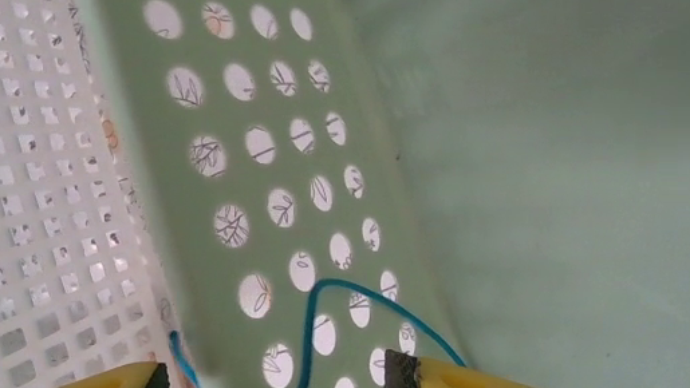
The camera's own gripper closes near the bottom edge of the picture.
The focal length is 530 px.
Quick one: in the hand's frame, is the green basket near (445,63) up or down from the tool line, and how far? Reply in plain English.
Go 4.2 centimeters up.
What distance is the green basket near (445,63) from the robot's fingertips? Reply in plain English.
The gap is 9.3 centimeters.
